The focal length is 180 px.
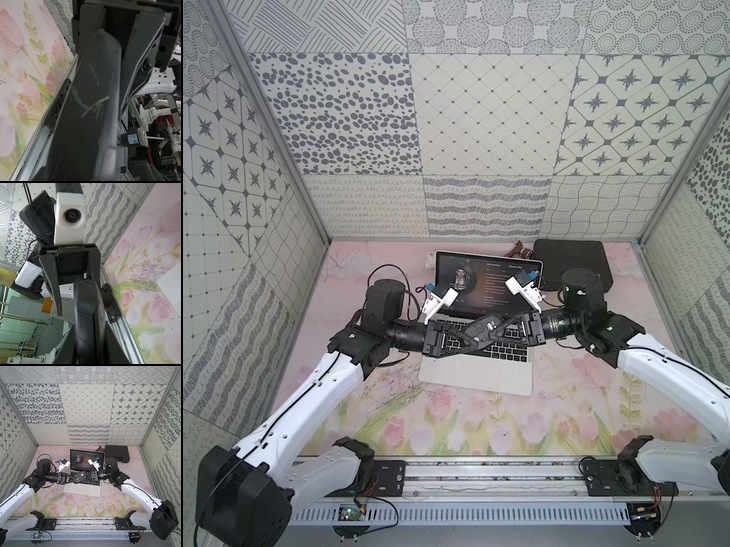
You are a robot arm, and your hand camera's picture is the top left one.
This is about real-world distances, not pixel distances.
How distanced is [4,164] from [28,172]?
0.06m

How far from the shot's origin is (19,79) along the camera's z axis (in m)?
0.45

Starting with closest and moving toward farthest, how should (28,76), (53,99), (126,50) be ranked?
(126,50), (28,76), (53,99)

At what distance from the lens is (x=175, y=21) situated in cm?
14.9

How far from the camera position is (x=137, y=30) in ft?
0.43

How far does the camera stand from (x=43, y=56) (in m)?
0.55

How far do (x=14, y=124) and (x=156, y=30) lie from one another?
1.196 ft

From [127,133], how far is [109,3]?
34.50 inches

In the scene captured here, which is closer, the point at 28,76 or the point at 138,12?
the point at 138,12

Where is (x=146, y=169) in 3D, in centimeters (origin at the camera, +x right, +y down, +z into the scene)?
(2.8, 3.7, 9.2)

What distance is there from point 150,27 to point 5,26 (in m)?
0.42

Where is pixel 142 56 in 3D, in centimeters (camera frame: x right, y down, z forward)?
(3.7, -2.3, 12.4)

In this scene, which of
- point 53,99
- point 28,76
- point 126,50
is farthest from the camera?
point 53,99

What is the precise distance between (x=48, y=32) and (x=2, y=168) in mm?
419

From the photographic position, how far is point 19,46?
47.4cm

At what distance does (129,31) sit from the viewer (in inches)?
6.02

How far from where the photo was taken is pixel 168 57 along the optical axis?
6.46 inches

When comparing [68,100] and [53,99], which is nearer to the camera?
[68,100]

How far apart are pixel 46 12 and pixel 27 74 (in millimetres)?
279

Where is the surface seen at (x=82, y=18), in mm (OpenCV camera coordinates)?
(-7, -56, 145)

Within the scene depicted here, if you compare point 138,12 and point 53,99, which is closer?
point 138,12

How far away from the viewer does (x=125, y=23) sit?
149 millimetres

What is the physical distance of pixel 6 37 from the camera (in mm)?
441
